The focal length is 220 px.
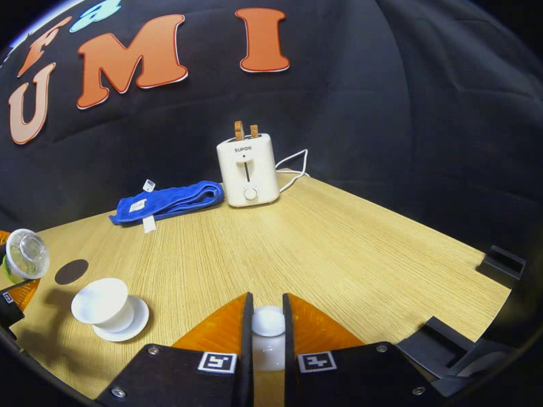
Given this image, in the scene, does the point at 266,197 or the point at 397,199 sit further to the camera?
the point at 397,199

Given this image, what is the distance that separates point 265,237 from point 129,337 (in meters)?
0.28

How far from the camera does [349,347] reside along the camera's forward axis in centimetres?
7.6

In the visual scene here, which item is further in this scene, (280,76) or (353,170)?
(353,170)

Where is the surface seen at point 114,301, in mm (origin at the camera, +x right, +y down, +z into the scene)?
(-166, 119, 164)

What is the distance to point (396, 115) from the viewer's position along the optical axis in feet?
2.14

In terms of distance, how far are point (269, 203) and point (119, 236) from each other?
1.316ft

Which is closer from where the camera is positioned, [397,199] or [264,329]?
[264,329]

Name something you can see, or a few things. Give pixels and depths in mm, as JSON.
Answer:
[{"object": "table", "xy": [344, 250], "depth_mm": 304}, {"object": "lid", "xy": [268, 322], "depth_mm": 112}]

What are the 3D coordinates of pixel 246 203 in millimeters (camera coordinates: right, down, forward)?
(-61, 0, 525)

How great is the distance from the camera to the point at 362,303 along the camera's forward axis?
197 mm

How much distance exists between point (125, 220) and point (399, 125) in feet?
3.19

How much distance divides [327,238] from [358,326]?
0.625 feet

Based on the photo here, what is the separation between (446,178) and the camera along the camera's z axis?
61.4 cm

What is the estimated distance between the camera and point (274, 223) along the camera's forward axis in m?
0.43

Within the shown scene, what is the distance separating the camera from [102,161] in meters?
0.57

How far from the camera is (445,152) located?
58.3cm

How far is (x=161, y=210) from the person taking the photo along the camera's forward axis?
537 millimetres
